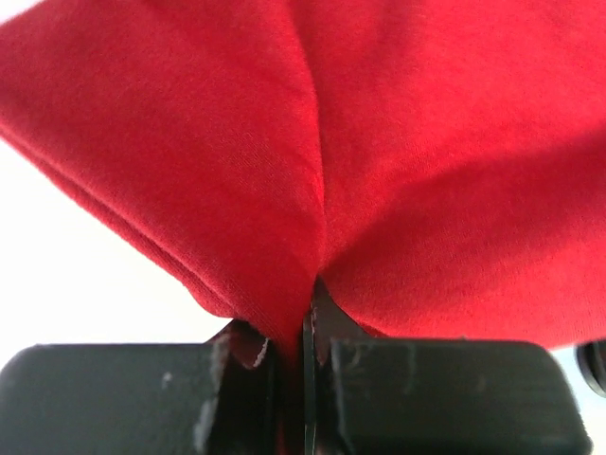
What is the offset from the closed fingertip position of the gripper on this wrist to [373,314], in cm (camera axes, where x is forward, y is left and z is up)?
(1.2, -3.3, -1.8)

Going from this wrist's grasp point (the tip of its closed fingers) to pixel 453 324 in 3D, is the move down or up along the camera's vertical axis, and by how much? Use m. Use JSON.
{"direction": "down", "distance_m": 0.026}

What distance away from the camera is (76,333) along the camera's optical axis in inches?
8.63

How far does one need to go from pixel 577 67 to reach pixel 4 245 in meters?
0.290

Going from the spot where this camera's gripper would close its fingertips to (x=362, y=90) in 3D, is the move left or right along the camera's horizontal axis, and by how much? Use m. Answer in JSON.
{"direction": "right", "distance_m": 0.026}

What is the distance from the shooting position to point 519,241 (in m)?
0.169

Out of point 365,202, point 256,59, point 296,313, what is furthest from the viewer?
point 365,202

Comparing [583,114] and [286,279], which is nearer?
[286,279]

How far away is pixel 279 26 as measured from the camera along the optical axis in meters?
0.137

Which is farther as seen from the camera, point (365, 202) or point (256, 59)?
point (365, 202)

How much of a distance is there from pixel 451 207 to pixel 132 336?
0.208m

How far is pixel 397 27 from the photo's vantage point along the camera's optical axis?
14.1 cm

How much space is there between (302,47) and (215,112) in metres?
0.042

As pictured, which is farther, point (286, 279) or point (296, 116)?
point (296, 116)

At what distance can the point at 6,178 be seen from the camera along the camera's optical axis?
18.9 centimetres

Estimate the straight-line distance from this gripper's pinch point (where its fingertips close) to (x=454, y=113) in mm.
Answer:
95

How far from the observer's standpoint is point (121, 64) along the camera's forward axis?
134 millimetres

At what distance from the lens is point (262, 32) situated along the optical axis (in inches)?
5.36

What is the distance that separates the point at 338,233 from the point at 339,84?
0.197 ft

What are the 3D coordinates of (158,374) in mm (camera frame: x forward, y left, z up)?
(32, 13, -13)

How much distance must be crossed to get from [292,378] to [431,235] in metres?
0.101

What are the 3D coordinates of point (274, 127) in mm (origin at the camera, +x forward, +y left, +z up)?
(135, 11, 37)

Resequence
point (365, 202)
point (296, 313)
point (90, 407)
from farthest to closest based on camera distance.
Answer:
point (365, 202) > point (296, 313) > point (90, 407)

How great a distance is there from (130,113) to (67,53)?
0.110 ft

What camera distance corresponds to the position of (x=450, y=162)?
0.535 feet

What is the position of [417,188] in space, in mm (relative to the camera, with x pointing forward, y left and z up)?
(164, -50, 18)

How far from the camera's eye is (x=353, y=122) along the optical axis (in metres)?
0.149
